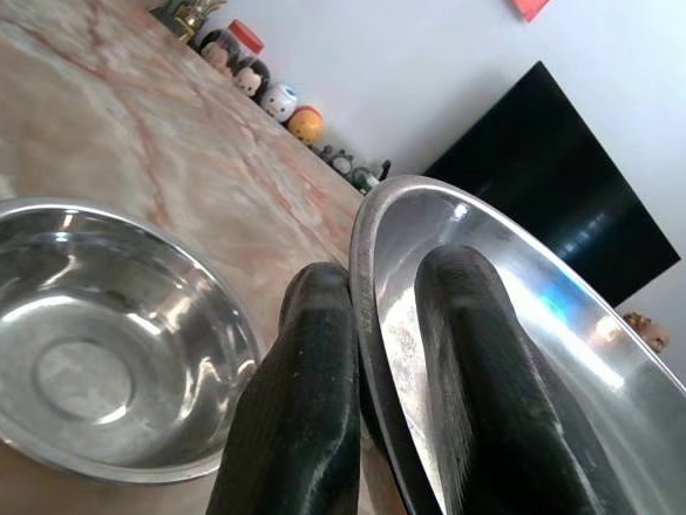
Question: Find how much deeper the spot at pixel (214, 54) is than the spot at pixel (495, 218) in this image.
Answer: about 102.3 cm

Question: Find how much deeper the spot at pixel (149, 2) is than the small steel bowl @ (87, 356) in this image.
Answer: about 80.8 cm

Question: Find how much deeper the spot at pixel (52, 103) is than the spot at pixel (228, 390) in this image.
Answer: about 13.5 cm

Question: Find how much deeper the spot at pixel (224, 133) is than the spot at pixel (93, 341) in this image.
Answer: about 36.9 cm

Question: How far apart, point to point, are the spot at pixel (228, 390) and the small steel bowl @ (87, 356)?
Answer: about 6.7 cm

